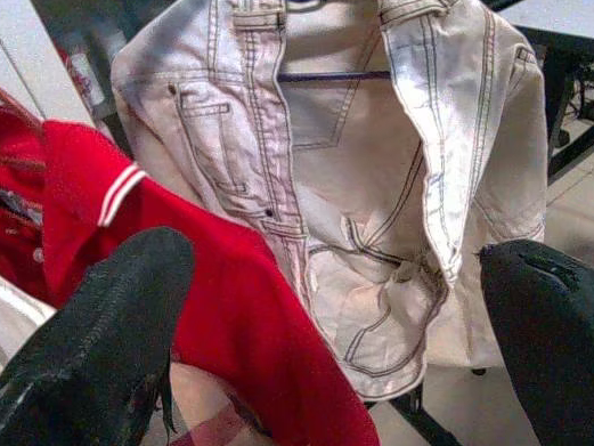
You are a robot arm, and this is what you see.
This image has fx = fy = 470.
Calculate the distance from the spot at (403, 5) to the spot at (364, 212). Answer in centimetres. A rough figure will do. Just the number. 25
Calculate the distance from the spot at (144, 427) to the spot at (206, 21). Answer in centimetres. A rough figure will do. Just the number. 33
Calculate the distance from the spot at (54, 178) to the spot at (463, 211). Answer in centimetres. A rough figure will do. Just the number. 28
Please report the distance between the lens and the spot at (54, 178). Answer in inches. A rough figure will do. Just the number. 9
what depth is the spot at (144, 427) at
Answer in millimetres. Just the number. 76
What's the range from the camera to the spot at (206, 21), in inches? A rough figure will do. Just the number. 13
